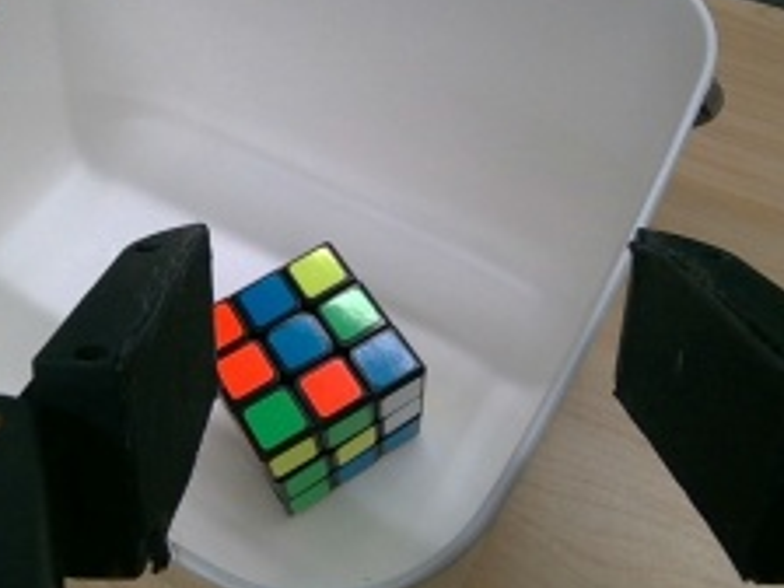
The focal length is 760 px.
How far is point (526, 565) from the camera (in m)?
0.26
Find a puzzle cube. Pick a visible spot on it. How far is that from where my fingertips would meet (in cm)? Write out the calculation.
Where the fingertips would meet: pixel (415, 303), depth ≈ 11.2 cm
Puzzle cube: pixel (316, 362), depth ≈ 23.4 cm
Ahead = object depth - fingertip depth = 23.4 - 11.2 = 12.2 cm
Right of the fingertips ≈ -2.1 cm
Down from the fingertips ≈ 2.5 cm
Distance = √(ahead² + right² + down²) = √(12.2² + (-2.1)² + 2.5²) = 12.6 cm
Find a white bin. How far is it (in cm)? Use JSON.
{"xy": [302, 57], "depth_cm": 30.3}
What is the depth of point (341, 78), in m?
0.30
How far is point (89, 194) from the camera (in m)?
0.35
